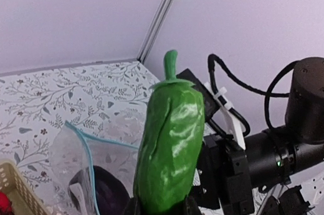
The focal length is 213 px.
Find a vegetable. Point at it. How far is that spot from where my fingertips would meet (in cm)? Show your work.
Where the fingertips would meet: pixel (161, 205), depth ≈ 9.4 cm
Vegetable: pixel (172, 139), depth ≈ 8.3 cm
Ahead = object depth - fingertip depth = 8.3 - 9.4 = -1.1 cm
Right of the fingertips ≈ 0.4 cm
Down from the fingertips ≈ -3.6 cm
Distance = √(ahead² + right² + down²) = √((-1.1)² + 0.4² + (-3.6)²) = 3.8 cm
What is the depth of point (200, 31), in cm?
74.1
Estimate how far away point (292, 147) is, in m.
0.18
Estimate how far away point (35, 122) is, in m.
0.44
